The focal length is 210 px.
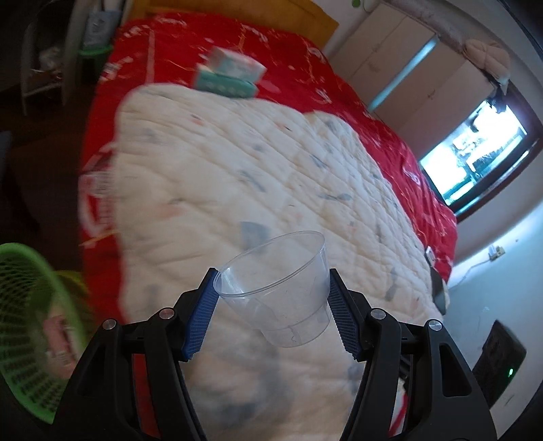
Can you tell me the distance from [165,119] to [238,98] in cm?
22.1

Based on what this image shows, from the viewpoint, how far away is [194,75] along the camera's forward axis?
0.381 meters

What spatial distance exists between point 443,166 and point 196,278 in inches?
106.16

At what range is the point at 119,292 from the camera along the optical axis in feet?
0.610

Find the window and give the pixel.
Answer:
(475, 153)

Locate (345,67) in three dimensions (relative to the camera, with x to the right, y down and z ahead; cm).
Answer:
(77.7, -162.0, 170.7)

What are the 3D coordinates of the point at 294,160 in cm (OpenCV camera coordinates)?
(4.1, -11.4, 39.6)

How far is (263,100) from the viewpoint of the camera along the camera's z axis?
477 mm

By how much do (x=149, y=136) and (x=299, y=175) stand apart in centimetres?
26.3

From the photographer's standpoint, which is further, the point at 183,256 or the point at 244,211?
the point at 244,211

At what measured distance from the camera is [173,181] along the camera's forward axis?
0.217 m

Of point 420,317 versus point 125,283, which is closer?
point 125,283

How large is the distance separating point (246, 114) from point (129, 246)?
13.30 inches

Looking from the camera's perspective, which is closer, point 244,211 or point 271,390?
point 271,390

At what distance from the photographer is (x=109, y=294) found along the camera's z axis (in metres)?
0.183

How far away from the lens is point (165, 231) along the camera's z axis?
0.186 m

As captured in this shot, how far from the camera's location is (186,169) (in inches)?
9.29

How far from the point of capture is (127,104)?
0.930 ft
